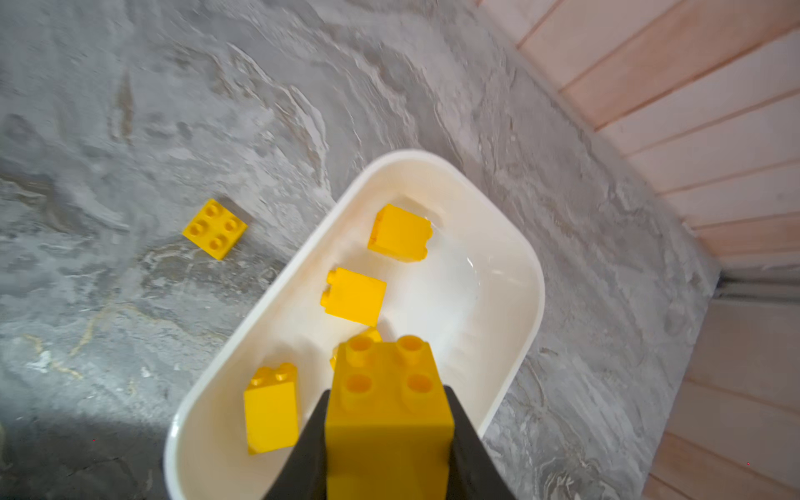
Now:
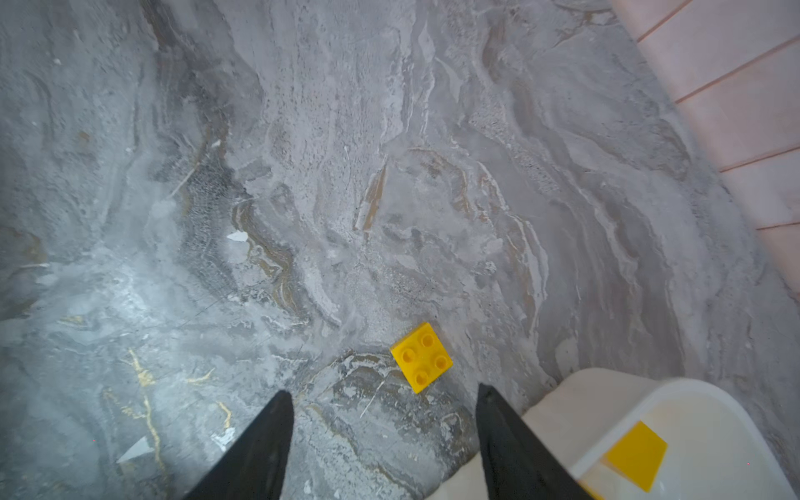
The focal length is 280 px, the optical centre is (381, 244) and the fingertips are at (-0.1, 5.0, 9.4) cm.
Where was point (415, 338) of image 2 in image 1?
[199, 213]
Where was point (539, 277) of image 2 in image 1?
[317, 132]
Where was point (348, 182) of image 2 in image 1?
[90, 95]
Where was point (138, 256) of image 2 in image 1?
out of view
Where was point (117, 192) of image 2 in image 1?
out of view
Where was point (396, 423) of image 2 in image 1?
[215, 293]
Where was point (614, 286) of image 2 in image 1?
[389, 122]
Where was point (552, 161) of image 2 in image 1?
[303, 26]
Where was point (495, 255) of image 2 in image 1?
[269, 124]
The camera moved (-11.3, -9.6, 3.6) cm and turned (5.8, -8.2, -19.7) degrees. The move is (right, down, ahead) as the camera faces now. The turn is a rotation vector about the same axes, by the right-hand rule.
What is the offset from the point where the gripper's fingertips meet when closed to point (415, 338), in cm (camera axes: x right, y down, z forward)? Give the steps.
Same point in image 1: (199, 213)
Lens distortion: small
With the camera's turn undone = (199, 213) rotated by (-5.8, 8.2, 19.7) degrees = (267, 194)
Shift in x = 267 - 415 = -148 px
Pixels from centre = 267 - 381 = -114 px
Depth = (focal length · move right - pixels from centre · move ahead) / shift = (280 · (-11.3) - (-114) · 3.6) / (-148) = (-3164 - (-410.4)) / (-148) = -2753.6 / (-148) = 18.6 cm
Right of the camera ≈ 2.3 cm
Down from the camera ≈ 5.9 cm
From the fingertips = (right, down, depth) - fingertips = (2.3, 5.9, 18.6) - (-0.1, 5.0, 9.4) = (2.4, 0.9, 9.2) cm
Between the fingers? no
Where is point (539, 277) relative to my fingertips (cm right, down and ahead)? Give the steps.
Same point in image 1: (317, 132)
Lens distortion: small
With the camera's turn undone = (317, 132) rotated by (-5.8, 8.2, 19.7) degrees = (393, 157)
Shift in x = 393 - 539 = -146 px
Pixels from centre = 393 - 381 = 12 px
Depth = (focal length · move right - pixels from centre · move ahead) / shift = (280 · (-11.3) - 12 · 3.6) / (-146) = (-3164 - 43.2) / (-146) = -3207.2 / (-146) = 22.0 cm
Right of the camera ≈ 12.6 cm
Down from the camera ≈ 2.4 cm
From the fingertips = (right, down, depth) - fingertips = (12.6, 2.4, 22.0) - (-0.1, 5.0, 9.4) = (12.7, -2.6, 12.6) cm
Between the fingers? no
